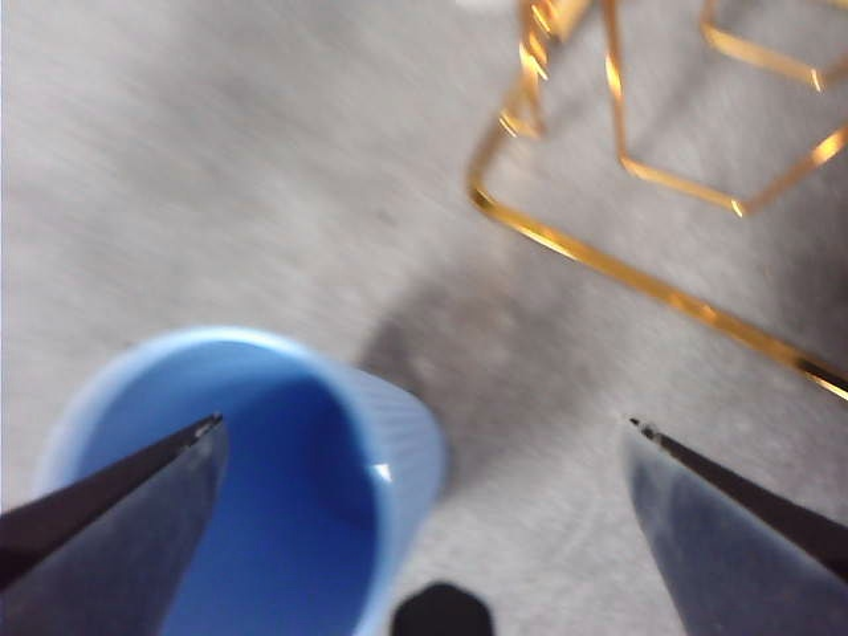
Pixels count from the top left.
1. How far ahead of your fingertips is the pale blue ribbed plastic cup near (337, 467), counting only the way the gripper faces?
7.3cm
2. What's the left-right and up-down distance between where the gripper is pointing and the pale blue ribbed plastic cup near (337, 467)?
3.6cm to the left; 6.1cm down
